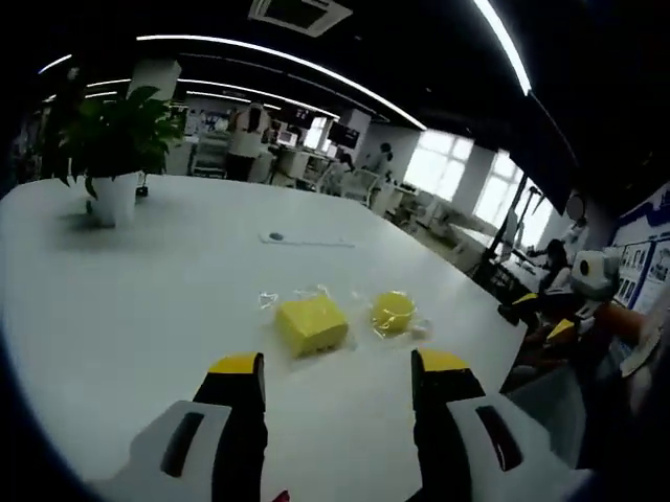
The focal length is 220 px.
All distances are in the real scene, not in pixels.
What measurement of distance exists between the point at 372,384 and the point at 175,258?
41.6 centimetres

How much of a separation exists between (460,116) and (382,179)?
241.1 centimetres

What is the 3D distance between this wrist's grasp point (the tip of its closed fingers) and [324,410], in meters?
0.167

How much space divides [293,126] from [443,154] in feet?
12.365

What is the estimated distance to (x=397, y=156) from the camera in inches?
230.02

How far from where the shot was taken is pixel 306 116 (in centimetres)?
309.2

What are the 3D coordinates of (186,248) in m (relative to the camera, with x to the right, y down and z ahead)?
(-0.326, -0.007, 0.396)

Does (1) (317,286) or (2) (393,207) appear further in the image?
(2) (393,207)

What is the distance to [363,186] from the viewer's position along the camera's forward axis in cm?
338.0

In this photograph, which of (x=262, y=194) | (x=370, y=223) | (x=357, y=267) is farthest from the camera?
(x=370, y=223)

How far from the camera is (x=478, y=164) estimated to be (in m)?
4.076

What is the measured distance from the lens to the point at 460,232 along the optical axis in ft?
6.927

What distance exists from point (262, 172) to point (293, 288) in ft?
9.912

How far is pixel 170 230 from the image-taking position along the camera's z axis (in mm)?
424

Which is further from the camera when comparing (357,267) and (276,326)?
(357,267)

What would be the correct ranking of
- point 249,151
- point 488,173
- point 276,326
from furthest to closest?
point 488,173
point 249,151
point 276,326

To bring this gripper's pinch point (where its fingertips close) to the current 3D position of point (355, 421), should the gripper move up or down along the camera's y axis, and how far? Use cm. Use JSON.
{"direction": "down", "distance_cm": 15.5}

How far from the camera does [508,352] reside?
0.402 metres

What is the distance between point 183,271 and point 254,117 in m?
2.639

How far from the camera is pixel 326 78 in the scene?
13.563 ft

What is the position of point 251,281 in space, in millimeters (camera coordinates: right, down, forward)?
(-162, 56, 390)

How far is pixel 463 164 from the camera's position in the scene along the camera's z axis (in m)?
4.380

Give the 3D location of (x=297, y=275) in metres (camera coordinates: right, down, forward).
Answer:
(-0.086, 0.050, 0.460)

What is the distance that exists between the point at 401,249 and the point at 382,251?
0.125 meters

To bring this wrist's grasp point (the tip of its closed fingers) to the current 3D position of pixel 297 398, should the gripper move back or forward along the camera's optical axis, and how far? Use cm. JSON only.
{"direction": "forward", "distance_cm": 9.5}

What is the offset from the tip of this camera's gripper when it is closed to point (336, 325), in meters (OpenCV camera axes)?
(-0.001, 0.055, 0.181)
